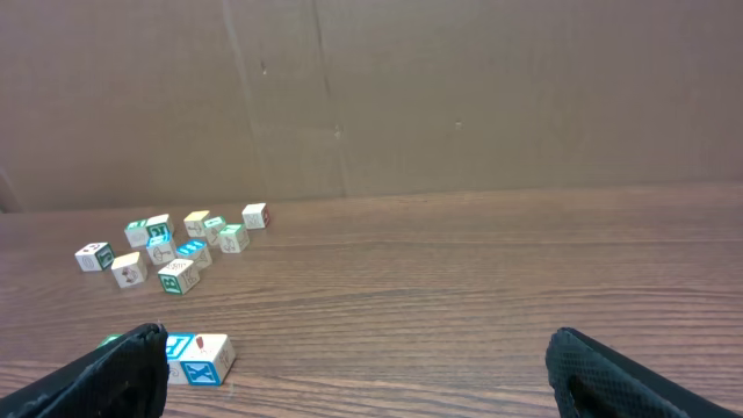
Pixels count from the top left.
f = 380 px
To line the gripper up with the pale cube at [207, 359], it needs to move 5.3 inches to the left.
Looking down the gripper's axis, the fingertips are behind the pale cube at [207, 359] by 6.2 inches.
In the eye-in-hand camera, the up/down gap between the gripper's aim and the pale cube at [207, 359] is 6.8 inches down.
